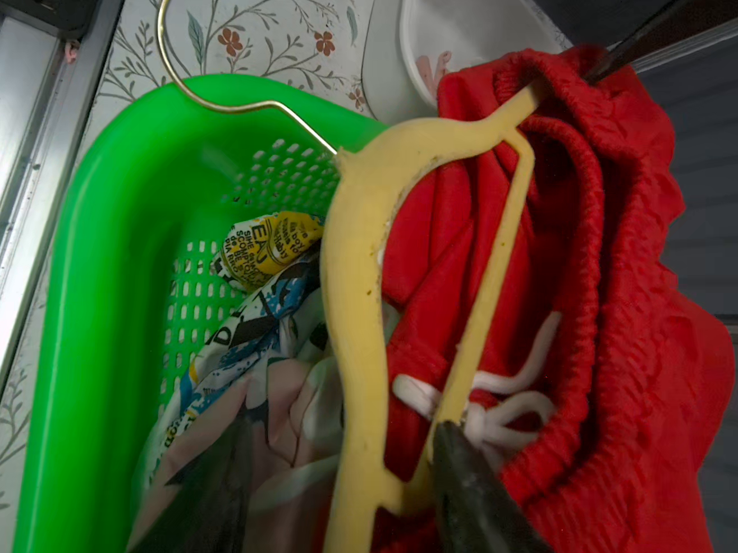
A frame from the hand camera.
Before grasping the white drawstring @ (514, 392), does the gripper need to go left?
no
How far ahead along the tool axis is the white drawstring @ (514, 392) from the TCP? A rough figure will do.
2 centimeters
